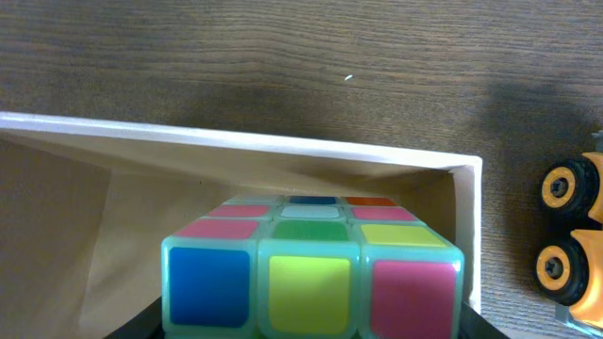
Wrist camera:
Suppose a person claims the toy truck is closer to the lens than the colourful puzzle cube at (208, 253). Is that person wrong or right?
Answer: Wrong
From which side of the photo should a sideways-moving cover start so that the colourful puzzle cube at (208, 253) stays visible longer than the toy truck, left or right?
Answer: Right
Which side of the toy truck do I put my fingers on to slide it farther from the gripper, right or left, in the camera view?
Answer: Left
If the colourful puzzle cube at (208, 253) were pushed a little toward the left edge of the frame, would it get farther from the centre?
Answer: Yes
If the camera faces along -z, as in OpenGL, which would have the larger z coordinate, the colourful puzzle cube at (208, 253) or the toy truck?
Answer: The colourful puzzle cube
